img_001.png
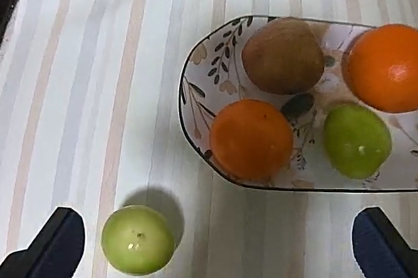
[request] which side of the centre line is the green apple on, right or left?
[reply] left
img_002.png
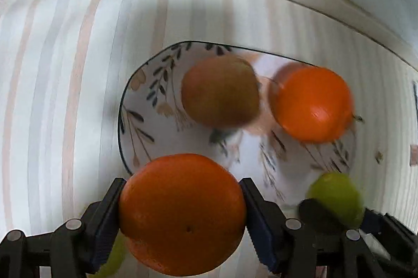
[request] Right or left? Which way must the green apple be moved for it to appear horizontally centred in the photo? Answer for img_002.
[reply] left
